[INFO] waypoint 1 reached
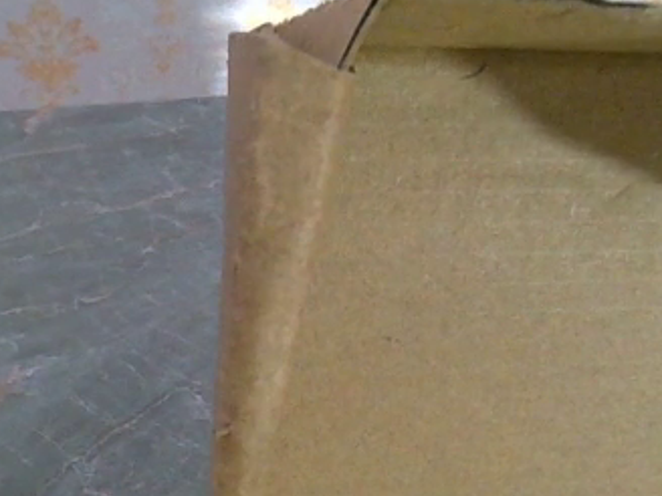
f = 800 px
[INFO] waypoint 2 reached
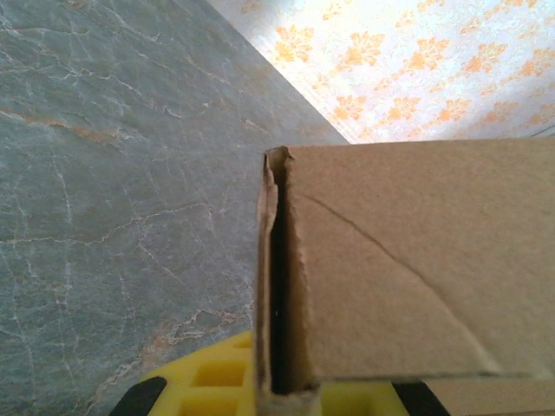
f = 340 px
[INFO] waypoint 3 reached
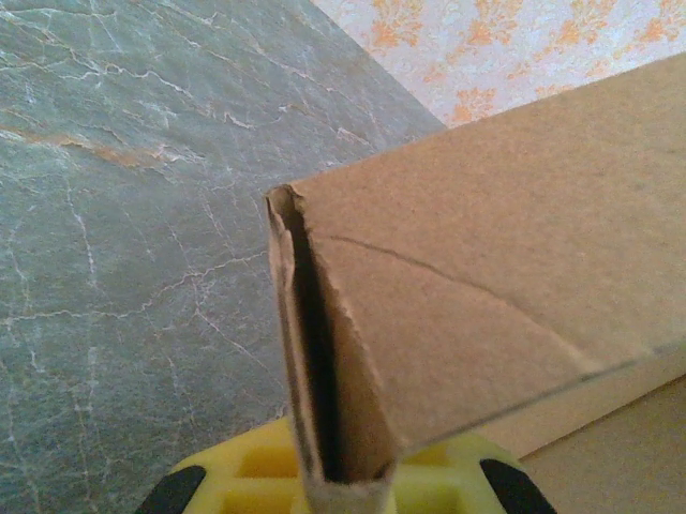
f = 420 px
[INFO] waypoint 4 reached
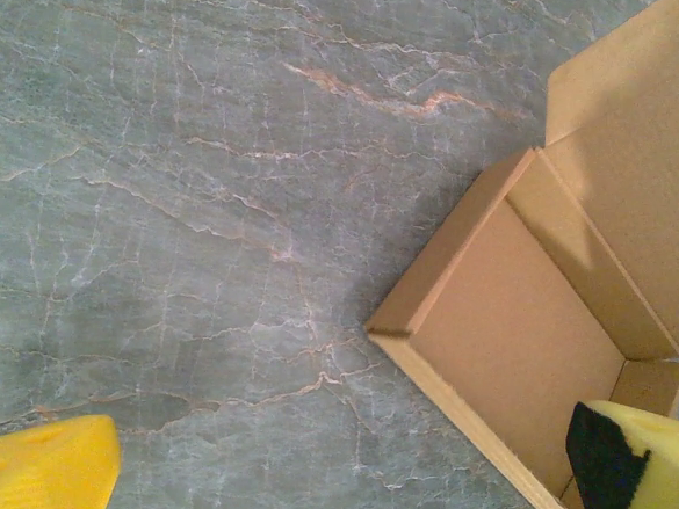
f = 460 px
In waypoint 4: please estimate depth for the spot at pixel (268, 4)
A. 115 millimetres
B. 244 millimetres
B. 244 millimetres
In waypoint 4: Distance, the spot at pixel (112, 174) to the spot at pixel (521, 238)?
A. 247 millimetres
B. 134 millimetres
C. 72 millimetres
A. 247 millimetres
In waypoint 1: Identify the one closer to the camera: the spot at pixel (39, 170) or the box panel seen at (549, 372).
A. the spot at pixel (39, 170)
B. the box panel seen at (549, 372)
B. the box panel seen at (549, 372)
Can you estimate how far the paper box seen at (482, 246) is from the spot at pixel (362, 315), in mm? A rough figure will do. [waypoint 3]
22 millimetres
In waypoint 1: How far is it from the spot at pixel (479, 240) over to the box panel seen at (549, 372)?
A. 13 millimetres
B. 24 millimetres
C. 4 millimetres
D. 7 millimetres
B. 24 millimetres
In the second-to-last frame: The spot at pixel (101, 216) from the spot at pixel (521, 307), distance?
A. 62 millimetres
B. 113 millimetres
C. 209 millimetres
B. 113 millimetres
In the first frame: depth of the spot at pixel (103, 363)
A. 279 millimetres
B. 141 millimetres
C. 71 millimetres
A. 279 millimetres
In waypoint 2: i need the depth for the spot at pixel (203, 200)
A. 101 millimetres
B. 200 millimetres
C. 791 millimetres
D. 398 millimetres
B. 200 millimetres
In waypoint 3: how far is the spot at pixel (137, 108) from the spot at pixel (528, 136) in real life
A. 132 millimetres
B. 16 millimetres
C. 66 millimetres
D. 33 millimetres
A. 132 millimetres
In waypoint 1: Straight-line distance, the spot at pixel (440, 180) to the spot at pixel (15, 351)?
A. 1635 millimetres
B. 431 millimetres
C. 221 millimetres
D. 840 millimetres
C. 221 millimetres
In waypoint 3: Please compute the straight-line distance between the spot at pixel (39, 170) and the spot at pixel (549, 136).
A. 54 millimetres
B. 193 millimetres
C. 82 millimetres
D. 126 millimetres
D. 126 millimetres
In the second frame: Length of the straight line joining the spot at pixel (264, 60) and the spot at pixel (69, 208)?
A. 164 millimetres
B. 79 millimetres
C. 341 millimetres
C. 341 millimetres
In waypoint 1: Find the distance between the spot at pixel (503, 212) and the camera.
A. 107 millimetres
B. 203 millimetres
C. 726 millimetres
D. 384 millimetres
A. 107 millimetres
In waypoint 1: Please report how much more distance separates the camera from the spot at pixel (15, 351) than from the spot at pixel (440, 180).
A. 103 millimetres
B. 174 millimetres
B. 174 millimetres
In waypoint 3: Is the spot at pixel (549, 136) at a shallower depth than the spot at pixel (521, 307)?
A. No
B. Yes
A. No
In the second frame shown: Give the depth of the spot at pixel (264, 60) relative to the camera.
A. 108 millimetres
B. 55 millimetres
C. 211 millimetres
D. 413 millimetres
D. 413 millimetres
